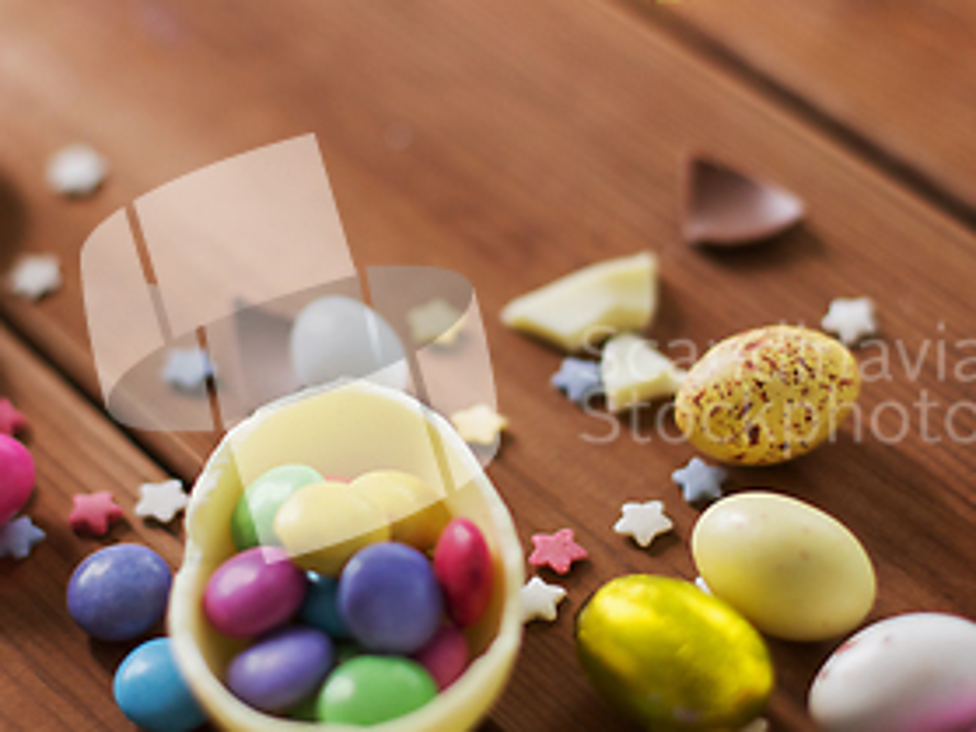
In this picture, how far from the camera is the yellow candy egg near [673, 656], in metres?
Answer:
Looks like 0.271 metres.
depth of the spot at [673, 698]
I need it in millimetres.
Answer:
The depth is 271 millimetres.
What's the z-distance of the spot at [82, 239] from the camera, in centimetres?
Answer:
Estimated at 34.6 centimetres.
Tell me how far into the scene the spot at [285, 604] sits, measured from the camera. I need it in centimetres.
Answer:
Looks like 26.3 centimetres.
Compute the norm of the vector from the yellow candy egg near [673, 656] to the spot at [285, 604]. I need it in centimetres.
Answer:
About 5.6 centimetres apart.
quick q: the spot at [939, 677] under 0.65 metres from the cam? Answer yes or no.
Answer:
Yes
